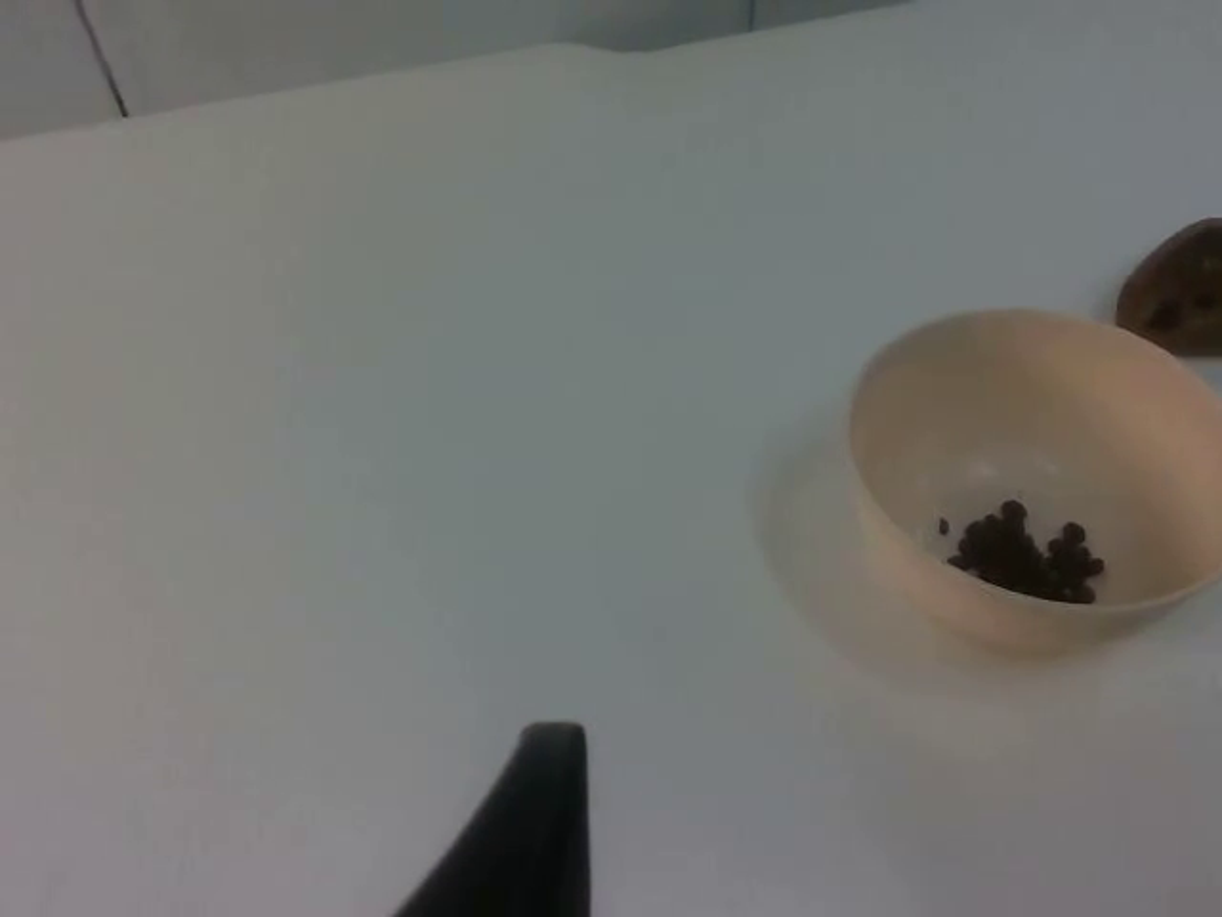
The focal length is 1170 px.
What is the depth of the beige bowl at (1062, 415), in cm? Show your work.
Physical size ≈ 13.2 cm
Edge pixels: (1035, 312), (1035, 648)
Size in pixels = 648 − 312 = 336 px
Distance = focal length × physical size / size in pixels = 1170 × 13.2 / 336 = 46.0 cm
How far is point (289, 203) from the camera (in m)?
0.628
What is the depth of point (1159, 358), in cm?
44.6
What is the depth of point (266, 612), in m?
0.461
